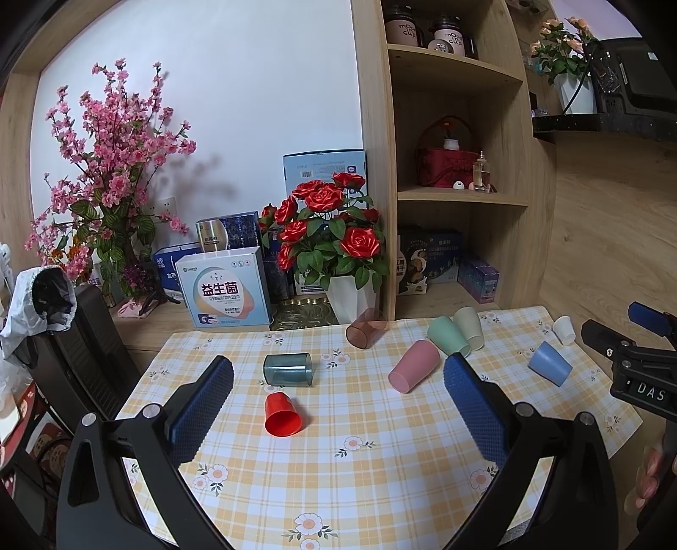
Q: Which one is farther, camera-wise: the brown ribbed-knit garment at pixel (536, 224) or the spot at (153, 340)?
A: This photo doesn't show any brown ribbed-knit garment.
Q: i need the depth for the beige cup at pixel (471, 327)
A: The depth is 56.7 cm.
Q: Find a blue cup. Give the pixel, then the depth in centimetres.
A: (550, 363), 41.1 cm
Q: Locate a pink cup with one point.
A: (414, 366)
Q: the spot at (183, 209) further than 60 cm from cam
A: Yes
